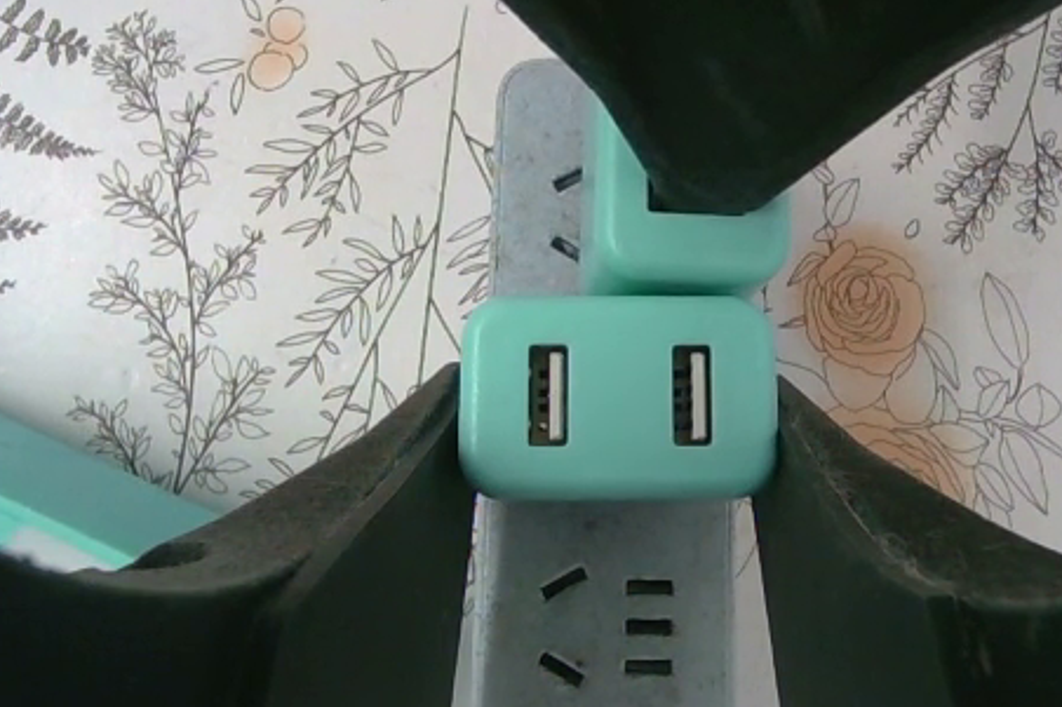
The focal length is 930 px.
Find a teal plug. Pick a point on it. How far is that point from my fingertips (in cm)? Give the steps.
Where the fingertips would meet: pixel (616, 392), depth ≈ 14.9 cm
Teal plug: pixel (593, 395), depth ≈ 11.4 cm
Ahead = object depth - fingertip depth = 11.4 - 14.9 = -3.5 cm
Right of the fingertips ≈ -0.2 cm
Down from the fingertips ≈ -0.4 cm
Straight-line distance = √(ahead² + right² + down²) = √((-3.5)² + (-0.2)² + (-0.4)²) = 3.5 cm
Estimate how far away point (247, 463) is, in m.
0.180
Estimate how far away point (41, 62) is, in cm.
19.2
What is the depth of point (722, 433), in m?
0.115
